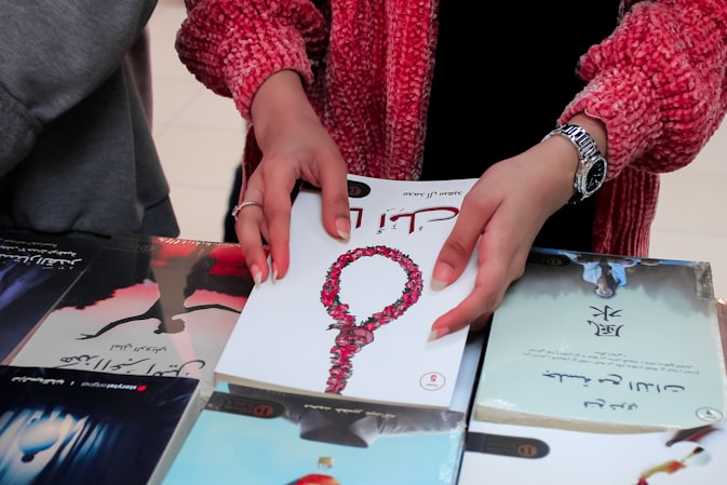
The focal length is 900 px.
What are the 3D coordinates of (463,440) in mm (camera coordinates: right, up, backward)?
(73, -143, -647)

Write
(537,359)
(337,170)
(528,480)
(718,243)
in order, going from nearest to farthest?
1. (528,480)
2. (537,359)
3. (337,170)
4. (718,243)

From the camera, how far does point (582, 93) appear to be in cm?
85

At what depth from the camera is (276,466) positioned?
63 cm

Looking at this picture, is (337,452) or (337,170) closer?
(337,452)

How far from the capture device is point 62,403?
675 millimetres

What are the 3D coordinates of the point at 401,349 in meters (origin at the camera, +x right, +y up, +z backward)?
(0.03, -0.09, -0.72)

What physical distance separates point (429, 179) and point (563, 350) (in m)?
0.36

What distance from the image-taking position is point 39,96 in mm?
850

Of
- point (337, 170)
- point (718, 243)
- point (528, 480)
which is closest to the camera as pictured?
point (528, 480)

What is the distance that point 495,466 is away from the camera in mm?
625

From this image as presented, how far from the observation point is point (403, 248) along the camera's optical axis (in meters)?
0.82

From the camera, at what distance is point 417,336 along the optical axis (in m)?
0.73

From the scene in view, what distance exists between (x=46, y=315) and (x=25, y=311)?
22 mm

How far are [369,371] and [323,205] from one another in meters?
0.20

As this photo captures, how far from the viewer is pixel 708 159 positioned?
2890 millimetres

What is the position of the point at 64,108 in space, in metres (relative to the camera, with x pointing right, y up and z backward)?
(-0.28, 0.13, -0.86)

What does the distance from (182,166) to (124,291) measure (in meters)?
2.00

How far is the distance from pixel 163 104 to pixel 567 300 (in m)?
2.59

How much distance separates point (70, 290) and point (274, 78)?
11.5 inches

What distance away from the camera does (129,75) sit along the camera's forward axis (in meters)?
1.02

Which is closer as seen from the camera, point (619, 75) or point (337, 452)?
point (337, 452)

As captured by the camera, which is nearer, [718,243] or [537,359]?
[537,359]
